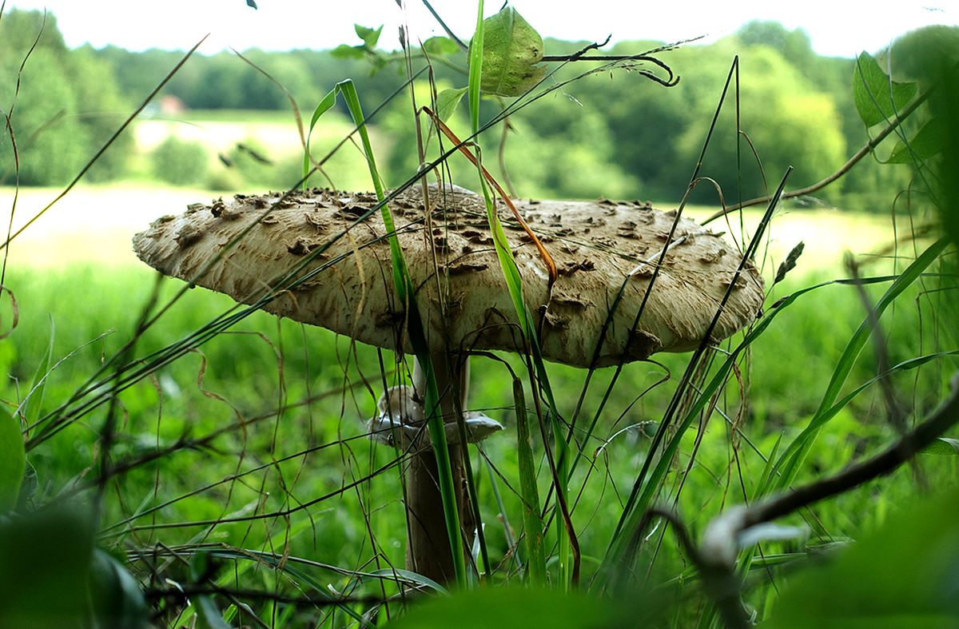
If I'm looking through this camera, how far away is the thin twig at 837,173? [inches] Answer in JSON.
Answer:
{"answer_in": 14.9}
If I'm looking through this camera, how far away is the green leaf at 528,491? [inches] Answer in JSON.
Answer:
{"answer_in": 13.5}
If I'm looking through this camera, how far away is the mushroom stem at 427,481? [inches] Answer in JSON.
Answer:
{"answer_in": 17.3}
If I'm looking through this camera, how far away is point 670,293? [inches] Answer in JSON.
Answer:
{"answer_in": 14.2}
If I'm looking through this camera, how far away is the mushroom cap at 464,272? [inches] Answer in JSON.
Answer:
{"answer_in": 13.6}
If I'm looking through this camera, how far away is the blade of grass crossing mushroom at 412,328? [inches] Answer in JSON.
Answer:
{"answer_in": 12.8}
